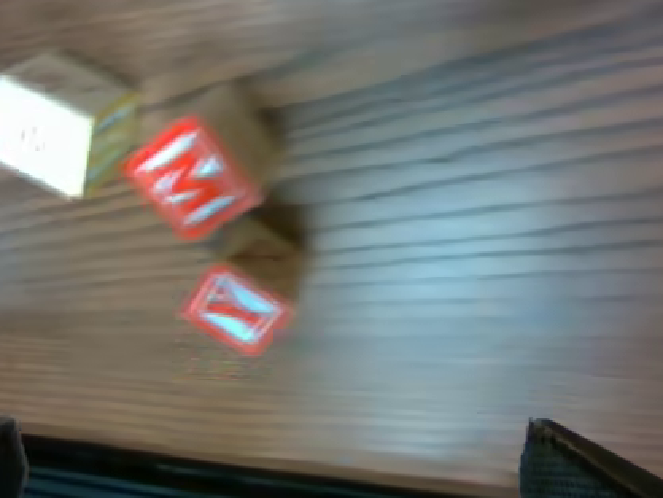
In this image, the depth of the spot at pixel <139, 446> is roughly 281 mm.
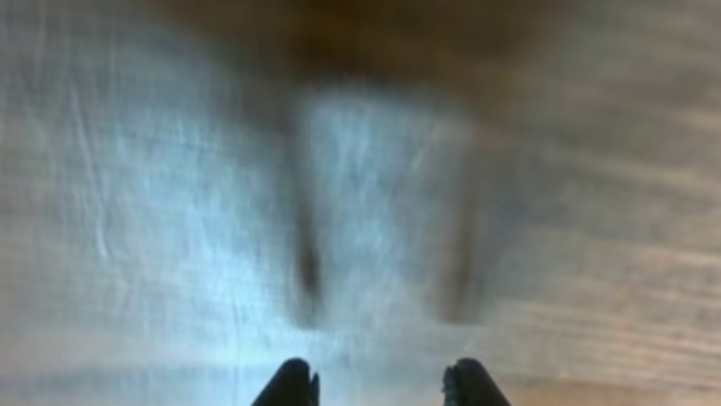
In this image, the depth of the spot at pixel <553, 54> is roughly 71 mm.
